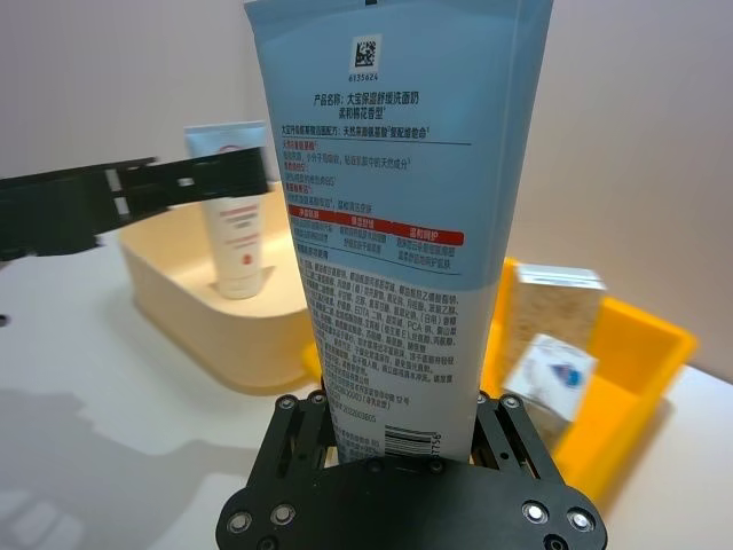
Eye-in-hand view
Based on this photo, what's the distance between pixel (531,56) and pixel (692,442) (inches)? No need to be exact. Number only.
15
How far off is pixel (692,442) from whoever took this picture (inches)? No need to be exact. Number only.
13
Identify the one closer to the camera: pixel (68,332) or pixel (217,290).
pixel (68,332)
Checking: how far is pixel (132,374) from pixel (217,290) (inches)? No need to be exact. Number only.
6
Calculate the distance from pixel (414,312) to pixel (68,332). Report lengths in inches. No need to be exact. Number only.
17
Depth estimate for pixel (578,469), please. Report lengths in inches. No need to be exact. Number only.
12
